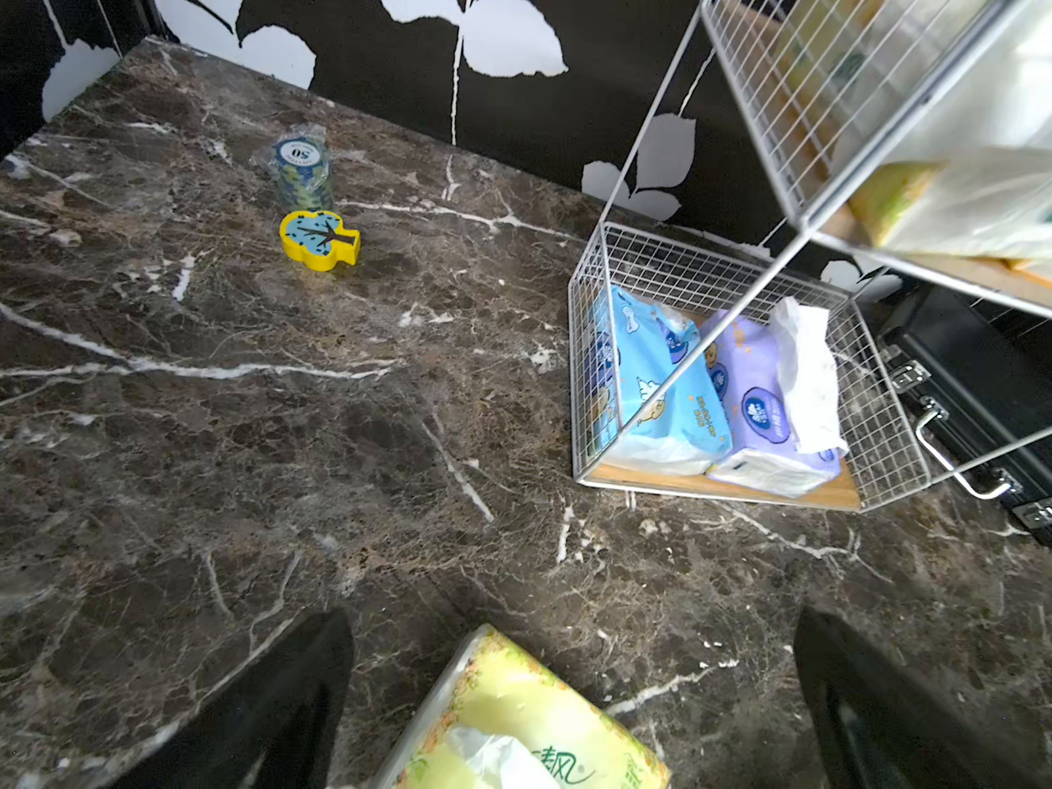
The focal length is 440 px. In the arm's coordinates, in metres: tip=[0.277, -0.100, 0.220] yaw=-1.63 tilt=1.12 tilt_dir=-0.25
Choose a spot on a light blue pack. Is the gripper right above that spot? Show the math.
Light blue pack: at (678, 439)
Where the gripper would land: (463, 679)
Gap right in the image ≈ 0.126 m
Gap up in the image ≈ 0.137 m
Image right, in the arm's axes = (cos(yaw), sin(yaw)) = (cos(-1.63), sin(-1.63)) = (-0.059, -0.998)
Image up, in the arm's axes = (-sin(yaw), cos(yaw)) = (0.998, -0.059)
Move = gap right × image right + gap up × image up = 0.126 × (-0.059, -0.998) + 0.137 × (0.998, -0.059) = (0.129, -0.134) m
New position = tip + move = (0.277, -0.100) + (0.129, -0.134) = (0.406, -0.234) m
Length of the move = √(0.129² + (-0.134)²) = 0.186 m
Lined up (within 0.02 m)? 0.186 ≥ 0.02, so no
